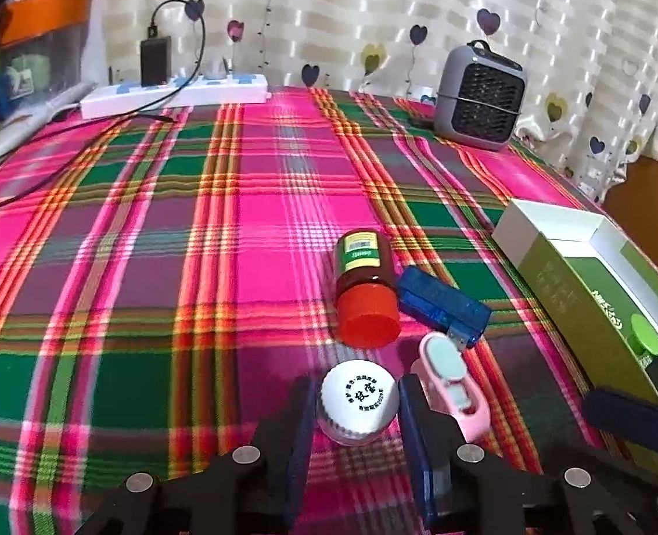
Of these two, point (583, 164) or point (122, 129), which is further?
point (583, 164)

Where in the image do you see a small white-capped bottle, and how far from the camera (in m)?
(359, 401), 0.108 m

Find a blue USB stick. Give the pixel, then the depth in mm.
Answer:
[442,305], 174 mm

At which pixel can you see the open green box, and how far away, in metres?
[568, 276], 0.182 metres

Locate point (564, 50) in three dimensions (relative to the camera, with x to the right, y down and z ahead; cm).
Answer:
(55.4, -54.4, 61.0)

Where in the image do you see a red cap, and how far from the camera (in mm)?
(363,287), 156 mm

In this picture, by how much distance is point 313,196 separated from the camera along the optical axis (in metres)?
0.261

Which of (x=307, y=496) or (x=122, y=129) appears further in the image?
(x=122, y=129)

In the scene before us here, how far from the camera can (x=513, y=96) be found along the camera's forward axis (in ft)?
1.244

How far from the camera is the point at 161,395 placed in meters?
0.131

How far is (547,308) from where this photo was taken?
20.0cm

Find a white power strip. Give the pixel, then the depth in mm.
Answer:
(175, 93), 379 mm

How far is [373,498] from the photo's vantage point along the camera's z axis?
4.41 inches

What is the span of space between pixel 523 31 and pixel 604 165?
46.6cm

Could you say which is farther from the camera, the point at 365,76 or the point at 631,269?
the point at 365,76

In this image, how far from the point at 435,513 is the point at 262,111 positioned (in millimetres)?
425

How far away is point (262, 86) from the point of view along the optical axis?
16.29 inches

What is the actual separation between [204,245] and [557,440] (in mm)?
222

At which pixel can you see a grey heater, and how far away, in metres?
(479,99), 0.381 metres

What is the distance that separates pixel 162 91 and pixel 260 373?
39.8cm

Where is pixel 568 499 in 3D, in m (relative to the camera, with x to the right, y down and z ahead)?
(0.049, 0.048, 0.050)

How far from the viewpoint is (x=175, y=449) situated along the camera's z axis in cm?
11.5

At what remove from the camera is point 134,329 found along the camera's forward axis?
15.2 cm
